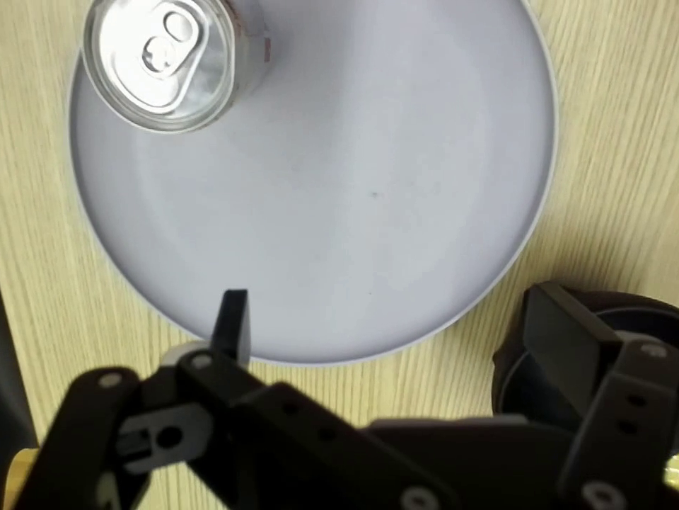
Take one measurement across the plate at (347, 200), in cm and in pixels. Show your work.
True size: about 26.4 cm
Edge pixels: (76, 182), (549, 182)
Size in the image = 549 - 76 = 473 px
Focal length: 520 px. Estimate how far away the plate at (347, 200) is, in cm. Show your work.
Distance from the camera = focal length * true size / size in the image = 520 * 26.4 / 473 = 29.0 cm
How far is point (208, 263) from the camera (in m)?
0.324
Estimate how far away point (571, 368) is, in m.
0.135
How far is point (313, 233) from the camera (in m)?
0.314
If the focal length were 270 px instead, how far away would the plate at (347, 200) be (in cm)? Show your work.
Distance from the camera = focal length * true size / size in the image = 270 * 26.4 / 473 = 15.1 cm
